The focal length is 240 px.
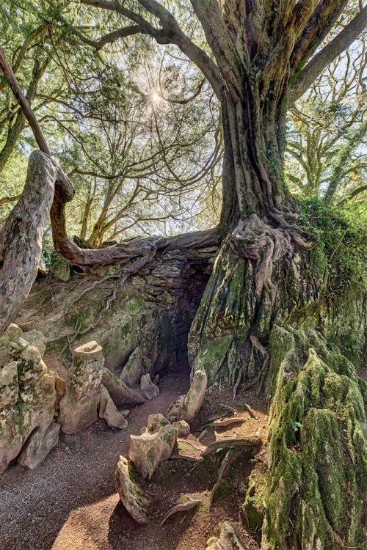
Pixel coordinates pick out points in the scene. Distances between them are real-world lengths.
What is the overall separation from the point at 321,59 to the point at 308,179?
4029 millimetres

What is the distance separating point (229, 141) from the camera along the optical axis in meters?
4.86

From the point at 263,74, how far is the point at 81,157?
20.0ft

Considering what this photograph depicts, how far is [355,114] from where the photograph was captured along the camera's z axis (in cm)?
604

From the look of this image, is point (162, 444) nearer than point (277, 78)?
Yes

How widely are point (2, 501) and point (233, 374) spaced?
240 centimetres

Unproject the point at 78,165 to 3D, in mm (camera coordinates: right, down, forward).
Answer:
(-3449, -3593, 7930)

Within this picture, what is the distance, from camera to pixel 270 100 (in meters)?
4.51

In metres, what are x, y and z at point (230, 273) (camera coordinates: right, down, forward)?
(0.70, -0.03, 3.60)

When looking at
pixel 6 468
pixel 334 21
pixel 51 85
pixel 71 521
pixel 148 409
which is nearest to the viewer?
pixel 71 521

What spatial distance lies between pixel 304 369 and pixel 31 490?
8.09 feet

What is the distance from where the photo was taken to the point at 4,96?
20.6 feet

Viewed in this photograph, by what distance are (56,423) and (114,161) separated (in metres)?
7.56

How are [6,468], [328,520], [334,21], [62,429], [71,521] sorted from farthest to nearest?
[334,21] > [62,429] > [6,468] > [71,521] > [328,520]

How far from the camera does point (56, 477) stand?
210 cm

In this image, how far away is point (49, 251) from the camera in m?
4.98

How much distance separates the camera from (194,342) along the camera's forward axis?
370 cm

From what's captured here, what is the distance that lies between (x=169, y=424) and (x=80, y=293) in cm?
286

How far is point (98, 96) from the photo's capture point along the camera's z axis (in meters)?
6.17

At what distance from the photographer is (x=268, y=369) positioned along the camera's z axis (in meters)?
2.88

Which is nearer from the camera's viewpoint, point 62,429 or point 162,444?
point 162,444

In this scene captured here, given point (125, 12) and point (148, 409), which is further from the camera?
point (125, 12)

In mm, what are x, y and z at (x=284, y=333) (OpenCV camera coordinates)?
(1129, 653, 2709)
